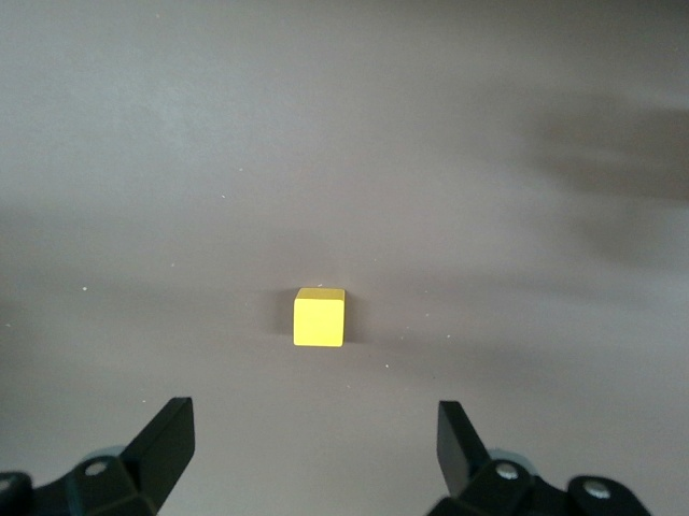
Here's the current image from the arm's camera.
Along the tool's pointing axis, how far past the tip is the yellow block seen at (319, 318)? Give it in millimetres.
Roughly 252 mm.
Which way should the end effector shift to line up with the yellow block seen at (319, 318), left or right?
Left for the yellow block seen at (319, 318).
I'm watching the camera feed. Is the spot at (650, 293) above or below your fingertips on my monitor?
The spot at (650, 293) appears above the fingertips in the frame.
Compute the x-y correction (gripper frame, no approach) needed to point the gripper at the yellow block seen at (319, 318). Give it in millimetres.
Move 15 mm to the left and 29 mm down.
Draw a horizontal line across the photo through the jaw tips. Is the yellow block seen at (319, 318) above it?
Yes.
